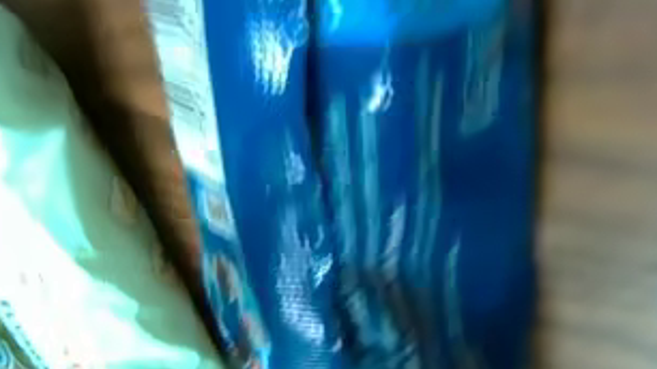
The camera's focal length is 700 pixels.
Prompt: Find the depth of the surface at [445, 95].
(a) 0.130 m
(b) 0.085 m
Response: b

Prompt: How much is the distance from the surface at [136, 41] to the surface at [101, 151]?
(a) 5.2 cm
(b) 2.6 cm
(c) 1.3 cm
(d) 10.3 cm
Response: b

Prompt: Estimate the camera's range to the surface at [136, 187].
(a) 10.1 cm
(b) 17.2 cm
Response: b

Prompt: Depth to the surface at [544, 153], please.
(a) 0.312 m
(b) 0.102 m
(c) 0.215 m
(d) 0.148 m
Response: b

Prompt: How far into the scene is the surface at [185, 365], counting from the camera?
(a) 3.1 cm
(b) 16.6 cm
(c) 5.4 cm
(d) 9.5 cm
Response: b

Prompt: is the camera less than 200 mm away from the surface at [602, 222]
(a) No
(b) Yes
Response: b

